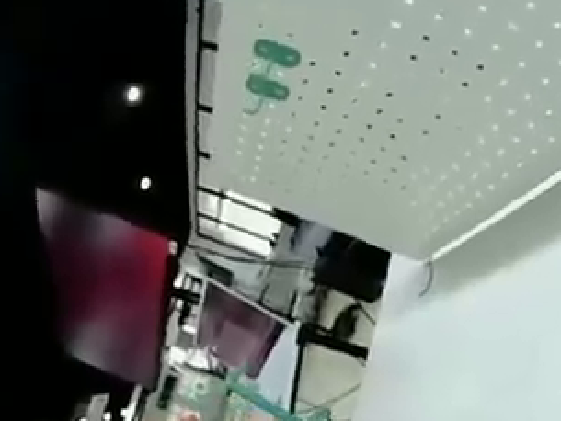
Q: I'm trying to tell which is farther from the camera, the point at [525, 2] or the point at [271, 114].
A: point at [271, 114]
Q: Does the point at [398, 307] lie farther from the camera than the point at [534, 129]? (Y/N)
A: Y
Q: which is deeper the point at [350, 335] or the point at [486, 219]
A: point at [350, 335]
